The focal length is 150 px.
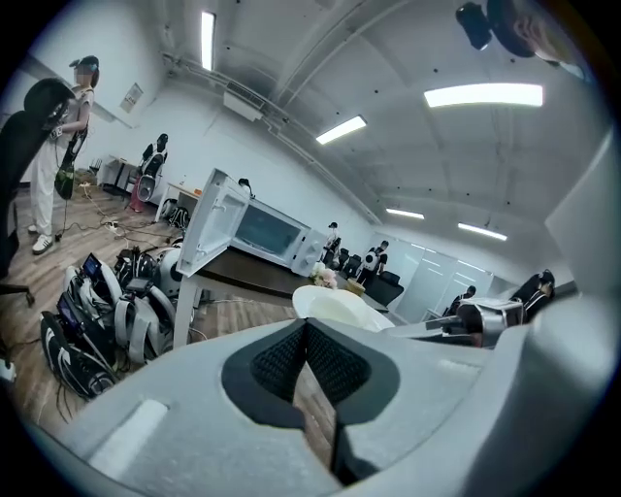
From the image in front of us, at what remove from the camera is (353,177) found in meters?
4.118

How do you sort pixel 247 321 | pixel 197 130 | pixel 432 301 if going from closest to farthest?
pixel 247 321, pixel 197 130, pixel 432 301

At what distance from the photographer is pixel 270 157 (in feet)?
11.066

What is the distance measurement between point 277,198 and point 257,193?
528 millimetres

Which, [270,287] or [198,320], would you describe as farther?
[198,320]

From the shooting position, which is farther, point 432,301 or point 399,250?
point 399,250

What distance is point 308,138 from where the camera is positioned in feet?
10.543

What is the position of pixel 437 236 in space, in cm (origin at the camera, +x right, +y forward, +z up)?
(412.3, 382.6, 34.9)

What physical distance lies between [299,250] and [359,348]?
691 mm

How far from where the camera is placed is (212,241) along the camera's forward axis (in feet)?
1.281

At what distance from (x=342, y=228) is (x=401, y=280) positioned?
8.551 ft

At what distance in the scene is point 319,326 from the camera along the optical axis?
93mm

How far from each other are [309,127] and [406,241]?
4540mm

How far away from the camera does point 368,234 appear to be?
18.305 ft

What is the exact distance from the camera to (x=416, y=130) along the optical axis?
210.2cm

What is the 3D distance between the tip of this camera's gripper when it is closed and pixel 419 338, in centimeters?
11.2

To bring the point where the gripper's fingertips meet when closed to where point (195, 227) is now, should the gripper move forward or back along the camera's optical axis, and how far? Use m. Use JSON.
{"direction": "forward", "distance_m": 0.152}

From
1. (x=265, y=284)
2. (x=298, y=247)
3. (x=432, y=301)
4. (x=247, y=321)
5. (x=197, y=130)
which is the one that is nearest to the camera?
(x=265, y=284)

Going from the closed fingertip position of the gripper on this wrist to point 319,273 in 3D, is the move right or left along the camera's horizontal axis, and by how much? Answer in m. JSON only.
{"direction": "right", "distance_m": 0.052}

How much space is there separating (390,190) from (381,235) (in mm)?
1721

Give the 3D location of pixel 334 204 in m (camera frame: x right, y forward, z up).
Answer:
(0.826, 4.606, 1.392)

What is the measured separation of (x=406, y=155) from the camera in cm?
287.1

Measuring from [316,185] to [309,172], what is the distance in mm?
459

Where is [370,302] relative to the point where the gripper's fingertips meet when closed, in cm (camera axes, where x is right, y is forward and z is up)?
(41.8, 82.9, -33.0)

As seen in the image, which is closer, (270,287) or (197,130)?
(270,287)

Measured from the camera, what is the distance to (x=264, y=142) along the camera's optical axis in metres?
3.182

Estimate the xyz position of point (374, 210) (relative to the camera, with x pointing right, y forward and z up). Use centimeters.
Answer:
(238.3, 501.1, 135.6)
